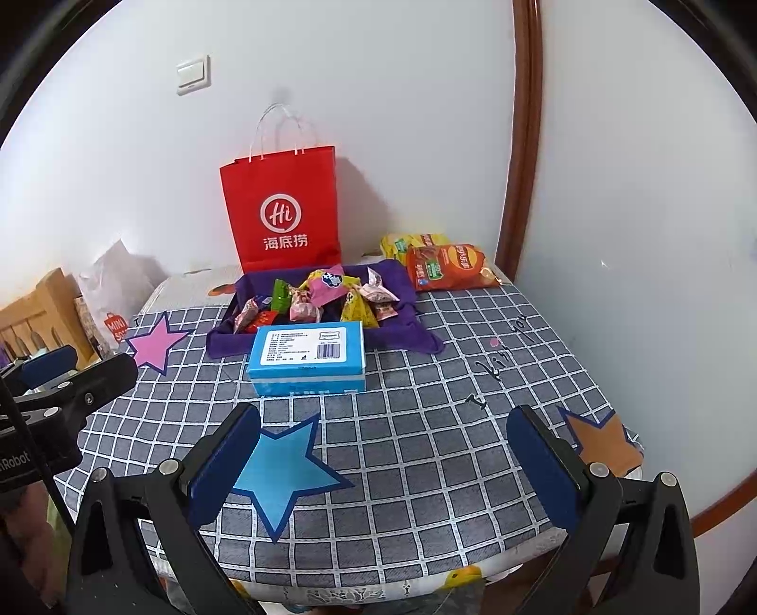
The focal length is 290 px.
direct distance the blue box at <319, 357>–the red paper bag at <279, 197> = 341 millimetres
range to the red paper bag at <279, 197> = 502 millimetres
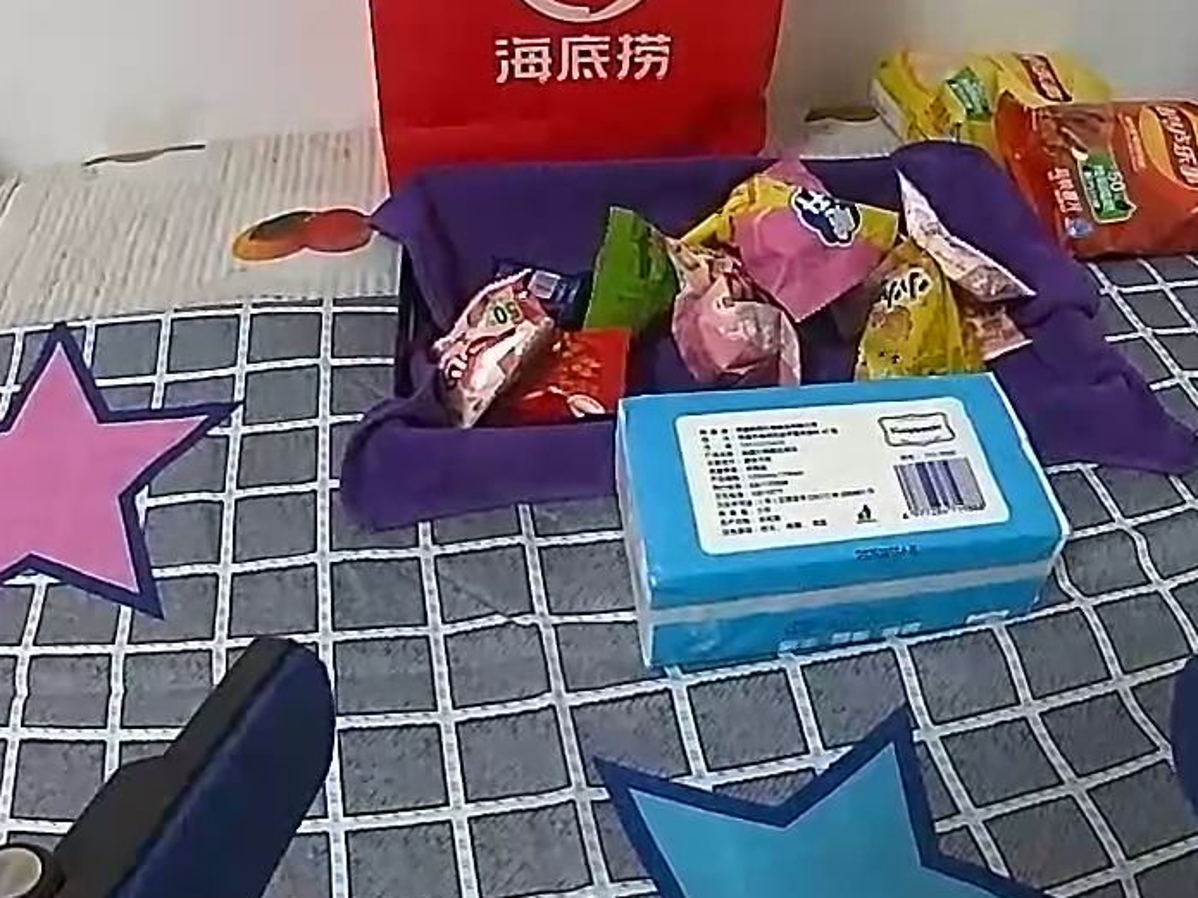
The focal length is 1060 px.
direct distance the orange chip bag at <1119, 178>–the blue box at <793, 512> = 352 millimetres
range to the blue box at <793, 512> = 367 millimetres
